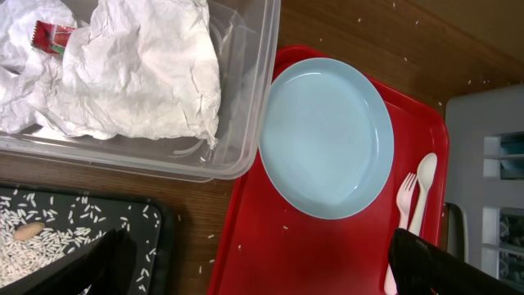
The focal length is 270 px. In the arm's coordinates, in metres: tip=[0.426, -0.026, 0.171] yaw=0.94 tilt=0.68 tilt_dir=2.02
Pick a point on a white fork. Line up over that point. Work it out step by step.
White fork: at (404, 193)
Spot straight below the gripper: (196, 203)
Offset right in the image ≈ 0.270 m
Offset up in the image ≈ 0.007 m
Image right, in the arm's axes = (cos(yaw), sin(yaw)) = (cos(0.94), sin(0.94)) = (0.590, 0.808)
Image up, in the arm's axes = (-sin(yaw), cos(yaw)) = (-0.808, 0.590)
Move = offset right * image right + offset up * image up = 0.270 * (0.590, 0.808) + 0.007 * (-0.808, 0.590) = (0.154, 0.222) m
New position = tip + move = (0.426, -0.026) + (0.154, 0.222) = (0.580, 0.196) m
Distance to move = sqrt(0.154^2 + 0.222^2) = 0.270 m
Lined up before the move (within 0.02 m)? 0.270 >= 0.02, so no
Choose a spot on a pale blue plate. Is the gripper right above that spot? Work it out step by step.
Pale blue plate: at (326, 139)
Spot straight below the gripper: (196, 203)
Offset right in the image ≈ 0.149 m
Offset up in the image ≈ 0.073 m
Image right, in the arm's axes = (cos(yaw), sin(yaw)) = (cos(0.94), sin(0.94)) = (0.590, 0.808)
Image up, in the arm's axes = (-sin(yaw), cos(yaw)) = (-0.808, 0.590)
Move = offset right * image right + offset up * image up = 0.149 * (0.590, 0.808) + 0.073 * (-0.808, 0.590) = (0.029, 0.163) m
New position = tip + move = (0.426, -0.026) + (0.029, 0.163) = (0.455, 0.137) m
Distance to move = sqrt(0.029^2 + 0.163^2) = 0.166 m
Lined up (within 0.02 m)? 0.166 >= 0.02, so no
